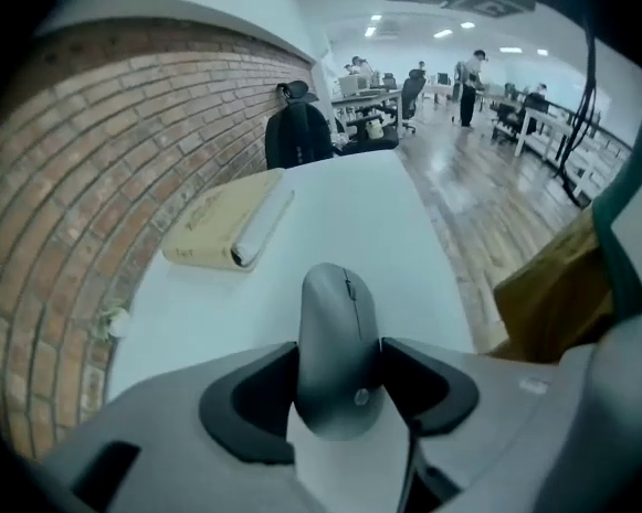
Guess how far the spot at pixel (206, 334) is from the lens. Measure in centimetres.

About 15.9 cm.

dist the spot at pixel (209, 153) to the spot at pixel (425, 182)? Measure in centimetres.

About 163.0 cm.

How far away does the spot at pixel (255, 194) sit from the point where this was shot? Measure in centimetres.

About 20.8 cm.

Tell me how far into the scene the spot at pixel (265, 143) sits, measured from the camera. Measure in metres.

About 0.648 m.

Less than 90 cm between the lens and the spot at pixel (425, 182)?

No.

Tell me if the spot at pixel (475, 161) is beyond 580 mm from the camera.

Yes.

